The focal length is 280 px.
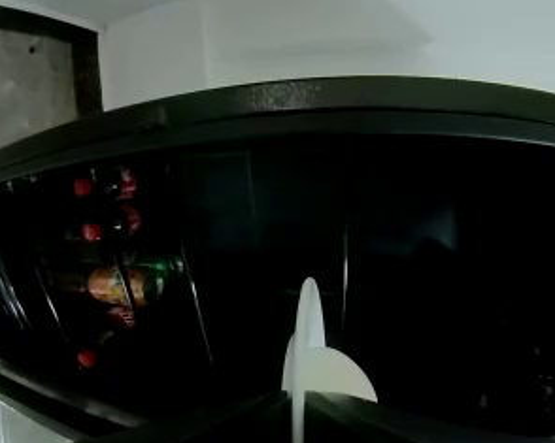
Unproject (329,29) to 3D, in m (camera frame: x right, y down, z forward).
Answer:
(0.114, -0.455, 0.606)

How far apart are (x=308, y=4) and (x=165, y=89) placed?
0.387 metres

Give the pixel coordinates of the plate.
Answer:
[333, 374]

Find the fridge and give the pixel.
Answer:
(452, 264)

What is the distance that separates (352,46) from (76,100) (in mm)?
686

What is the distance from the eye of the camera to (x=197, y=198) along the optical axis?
23.61 inches

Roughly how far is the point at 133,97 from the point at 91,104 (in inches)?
4.57

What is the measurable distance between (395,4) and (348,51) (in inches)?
6.93

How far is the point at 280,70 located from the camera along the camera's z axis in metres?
0.634

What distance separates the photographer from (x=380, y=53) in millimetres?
618

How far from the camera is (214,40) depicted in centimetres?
61.3

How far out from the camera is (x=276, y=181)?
1.902ft

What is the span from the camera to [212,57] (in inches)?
24.55

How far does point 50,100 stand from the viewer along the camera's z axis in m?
0.628

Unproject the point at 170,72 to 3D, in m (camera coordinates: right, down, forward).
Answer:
(-0.252, -0.355, 0.630)

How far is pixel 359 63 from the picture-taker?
62.6 centimetres
